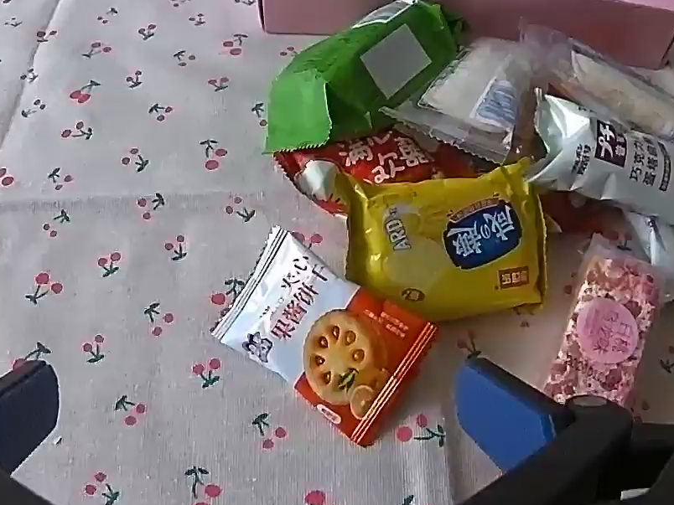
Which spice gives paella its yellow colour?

Saffron

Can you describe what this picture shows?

Several wrapped snacks lie in a loose pile on a cherry-patterned cloth, with parts of a gripper visible at the lower edges.

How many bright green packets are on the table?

Just one

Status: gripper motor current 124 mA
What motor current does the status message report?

The reported gripper motor current is 124 mA.

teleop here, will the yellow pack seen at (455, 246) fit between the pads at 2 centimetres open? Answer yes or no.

No

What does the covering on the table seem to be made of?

Fabric

